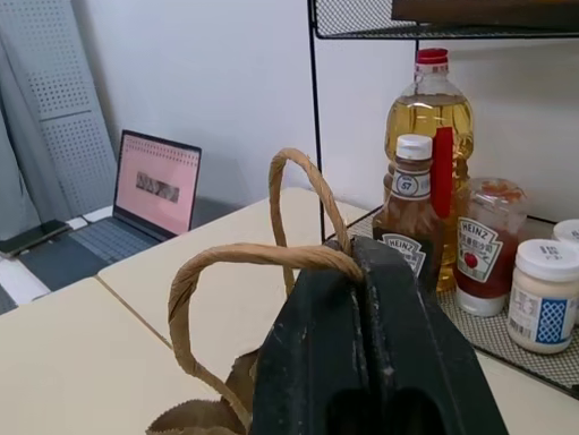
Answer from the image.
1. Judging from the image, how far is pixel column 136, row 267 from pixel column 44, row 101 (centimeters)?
87.5
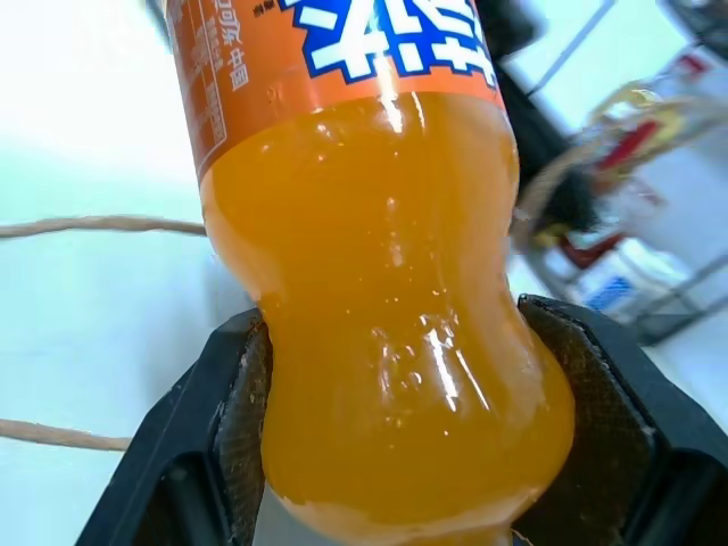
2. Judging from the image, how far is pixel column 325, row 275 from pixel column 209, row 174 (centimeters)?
2.8
